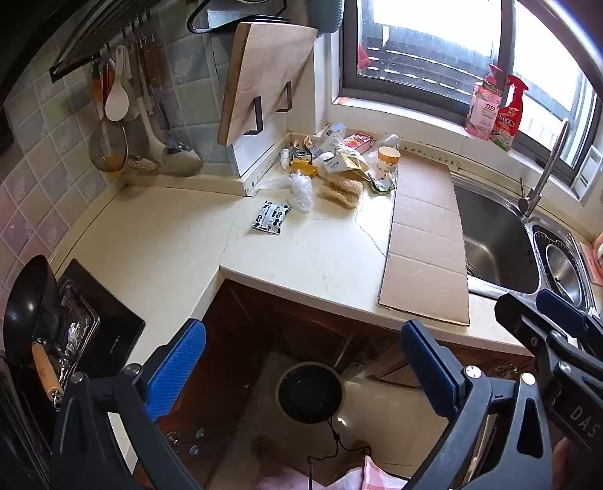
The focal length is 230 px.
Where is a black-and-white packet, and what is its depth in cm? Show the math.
Location: (271, 218)
Endpoints: (264, 232), (277, 203)
Size in the image = √((277 − 264)² + (232 − 203)²) = 32 px
True size ≈ 6.3 cm
Depth = focal length × true size / size in the image = 230 × 6.3 / 32 = 45.3 cm
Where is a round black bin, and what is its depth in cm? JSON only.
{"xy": [310, 392], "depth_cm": 85.8}
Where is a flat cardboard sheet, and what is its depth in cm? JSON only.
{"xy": [426, 241], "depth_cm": 38.9}
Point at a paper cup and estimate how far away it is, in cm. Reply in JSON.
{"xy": [387, 158], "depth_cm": 51.1}
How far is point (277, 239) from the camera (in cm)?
41.6
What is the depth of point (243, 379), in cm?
72.2
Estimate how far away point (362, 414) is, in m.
0.79
